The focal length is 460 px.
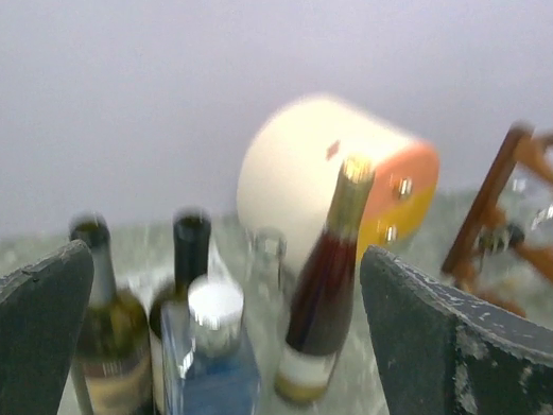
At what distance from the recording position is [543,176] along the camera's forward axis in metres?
0.58

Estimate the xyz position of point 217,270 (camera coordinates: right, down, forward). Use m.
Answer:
(-0.092, 0.095, 0.698)

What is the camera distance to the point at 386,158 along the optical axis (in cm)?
53.4

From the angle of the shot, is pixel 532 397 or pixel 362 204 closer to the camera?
pixel 532 397

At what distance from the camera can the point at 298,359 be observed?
0.49m

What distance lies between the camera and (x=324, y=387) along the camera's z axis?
1.749ft

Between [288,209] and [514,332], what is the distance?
48.8 centimetres

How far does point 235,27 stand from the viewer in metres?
0.62

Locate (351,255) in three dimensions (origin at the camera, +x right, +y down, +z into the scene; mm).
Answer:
(68, 43, 425)

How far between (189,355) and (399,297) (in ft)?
0.66

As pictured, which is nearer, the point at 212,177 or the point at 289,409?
the point at 289,409

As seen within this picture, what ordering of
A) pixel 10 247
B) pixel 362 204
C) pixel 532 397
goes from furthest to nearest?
pixel 10 247, pixel 362 204, pixel 532 397

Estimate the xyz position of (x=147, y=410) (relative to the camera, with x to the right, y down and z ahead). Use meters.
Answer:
(-0.133, 0.207, 0.463)

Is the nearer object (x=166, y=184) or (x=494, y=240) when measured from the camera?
(x=494, y=240)

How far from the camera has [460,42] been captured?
2.471 ft

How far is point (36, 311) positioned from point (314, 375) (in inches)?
17.24

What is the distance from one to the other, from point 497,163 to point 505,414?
0.63 metres

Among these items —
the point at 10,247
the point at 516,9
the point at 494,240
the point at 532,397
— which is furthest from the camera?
the point at 516,9

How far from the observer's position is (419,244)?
0.82 metres

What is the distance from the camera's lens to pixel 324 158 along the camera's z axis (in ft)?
1.80

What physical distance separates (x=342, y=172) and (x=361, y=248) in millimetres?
234

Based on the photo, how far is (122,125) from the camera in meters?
0.65

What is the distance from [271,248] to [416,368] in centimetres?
28.6
